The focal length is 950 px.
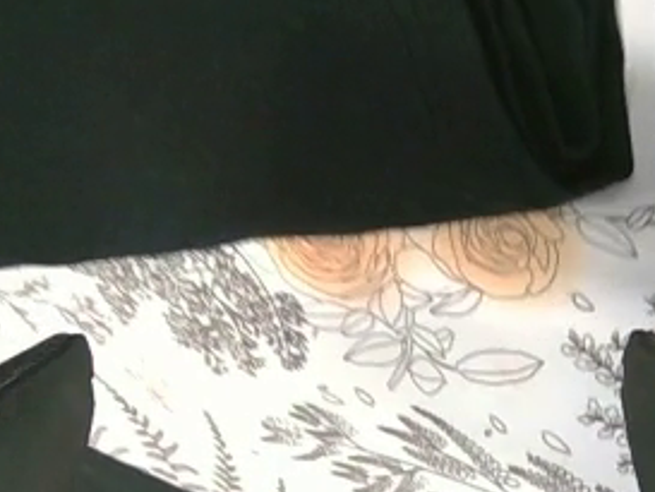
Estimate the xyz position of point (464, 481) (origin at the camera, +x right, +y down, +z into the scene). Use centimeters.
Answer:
(3.2, 5.5, 22.0)

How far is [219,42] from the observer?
0.18 m

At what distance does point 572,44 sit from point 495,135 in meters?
0.02

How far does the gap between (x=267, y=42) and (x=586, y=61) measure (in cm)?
5.9

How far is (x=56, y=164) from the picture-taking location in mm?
223

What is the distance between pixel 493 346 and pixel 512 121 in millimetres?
58

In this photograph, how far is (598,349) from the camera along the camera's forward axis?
18.3 cm

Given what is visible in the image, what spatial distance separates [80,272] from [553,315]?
13.9 centimetres

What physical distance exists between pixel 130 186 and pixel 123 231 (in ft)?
0.06

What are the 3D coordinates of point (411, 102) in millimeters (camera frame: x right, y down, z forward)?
(15, -25, 166)

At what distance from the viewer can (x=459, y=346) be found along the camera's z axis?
0.20 meters

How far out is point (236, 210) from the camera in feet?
0.67

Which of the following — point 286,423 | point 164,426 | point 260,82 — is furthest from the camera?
point 164,426

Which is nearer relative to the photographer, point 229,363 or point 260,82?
point 260,82

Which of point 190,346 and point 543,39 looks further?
point 190,346

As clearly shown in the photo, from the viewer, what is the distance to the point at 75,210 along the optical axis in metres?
0.23

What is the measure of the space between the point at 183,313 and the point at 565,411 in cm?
10.4

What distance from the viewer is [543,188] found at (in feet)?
0.53

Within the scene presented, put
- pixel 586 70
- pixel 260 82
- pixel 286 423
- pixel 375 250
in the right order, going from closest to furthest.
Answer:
1. pixel 586 70
2. pixel 260 82
3. pixel 375 250
4. pixel 286 423

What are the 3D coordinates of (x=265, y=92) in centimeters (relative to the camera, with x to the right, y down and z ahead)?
(-1.2, -2.9, 18.1)

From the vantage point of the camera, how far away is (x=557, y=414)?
7.71 inches

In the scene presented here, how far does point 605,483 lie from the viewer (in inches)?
7.77

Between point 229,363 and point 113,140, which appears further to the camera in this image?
point 229,363
